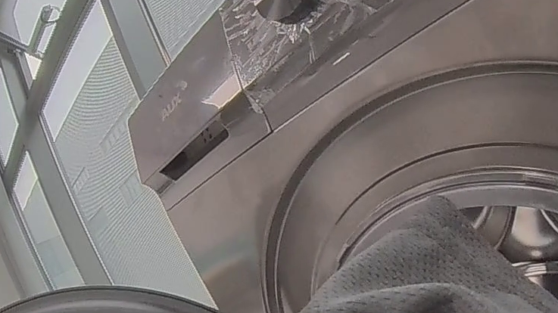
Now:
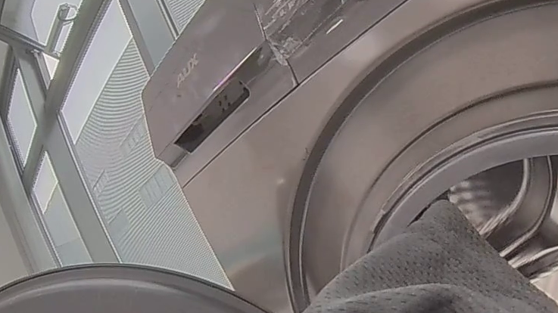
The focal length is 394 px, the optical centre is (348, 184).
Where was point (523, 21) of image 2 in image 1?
[469, 90]
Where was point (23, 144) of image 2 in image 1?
[3, 143]
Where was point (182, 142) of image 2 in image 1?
[167, 171]
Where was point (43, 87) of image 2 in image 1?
[25, 87]
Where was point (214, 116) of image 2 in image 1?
[197, 150]
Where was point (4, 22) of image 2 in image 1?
out of view
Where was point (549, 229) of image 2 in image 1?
[511, 246]
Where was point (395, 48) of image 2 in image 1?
[357, 106]
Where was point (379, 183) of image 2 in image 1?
[344, 219]
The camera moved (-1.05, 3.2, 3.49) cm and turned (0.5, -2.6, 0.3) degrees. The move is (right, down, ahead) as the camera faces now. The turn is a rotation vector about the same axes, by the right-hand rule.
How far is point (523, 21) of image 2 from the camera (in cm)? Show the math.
In image 1: (469, 90)
Lens distortion: too large to triangulate
Depth by eye ≈ 19.2 cm
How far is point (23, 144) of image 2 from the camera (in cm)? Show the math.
In image 1: (3, 143)
Lens distortion: too large to triangulate
Depth by eye ≈ 291.3 cm
